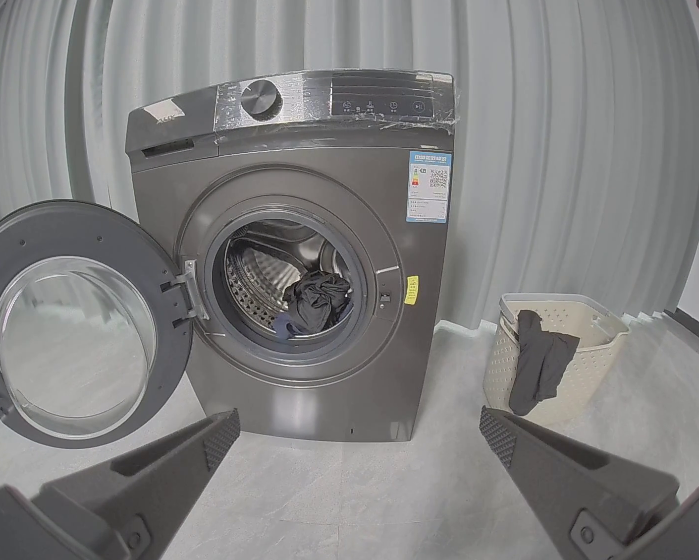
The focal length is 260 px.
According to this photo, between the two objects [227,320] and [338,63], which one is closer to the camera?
[227,320]

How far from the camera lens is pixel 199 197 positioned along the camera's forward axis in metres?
0.414

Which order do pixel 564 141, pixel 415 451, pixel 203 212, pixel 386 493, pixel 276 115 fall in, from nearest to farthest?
pixel 276 115 < pixel 203 212 < pixel 386 493 < pixel 415 451 < pixel 564 141

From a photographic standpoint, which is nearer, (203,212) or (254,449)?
(203,212)

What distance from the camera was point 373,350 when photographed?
51.4 centimetres

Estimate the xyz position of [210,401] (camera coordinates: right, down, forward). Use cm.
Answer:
(-38.3, 33.1, 61.7)

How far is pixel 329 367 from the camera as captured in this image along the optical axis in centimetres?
53.8

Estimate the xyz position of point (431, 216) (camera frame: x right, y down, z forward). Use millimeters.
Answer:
(132, -104, 400)

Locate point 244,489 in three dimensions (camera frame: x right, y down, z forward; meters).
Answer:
(-0.268, 0.526, 0.509)

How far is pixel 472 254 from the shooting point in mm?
1037

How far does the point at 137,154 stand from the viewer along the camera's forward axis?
37.7 centimetres

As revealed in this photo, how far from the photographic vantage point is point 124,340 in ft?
1.215

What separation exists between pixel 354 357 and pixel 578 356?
1.939 feet

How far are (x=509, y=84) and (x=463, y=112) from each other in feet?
0.695

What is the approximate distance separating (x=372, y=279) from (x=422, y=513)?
561mm

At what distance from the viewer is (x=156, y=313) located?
412 mm

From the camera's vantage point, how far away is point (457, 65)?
0.707 meters

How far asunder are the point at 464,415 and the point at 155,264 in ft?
2.981

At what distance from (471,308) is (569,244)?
1.992 feet

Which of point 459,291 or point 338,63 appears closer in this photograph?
point 338,63

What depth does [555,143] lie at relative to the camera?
826 mm

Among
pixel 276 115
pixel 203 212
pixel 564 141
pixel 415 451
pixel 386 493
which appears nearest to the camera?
pixel 276 115

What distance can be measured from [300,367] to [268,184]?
37.7cm
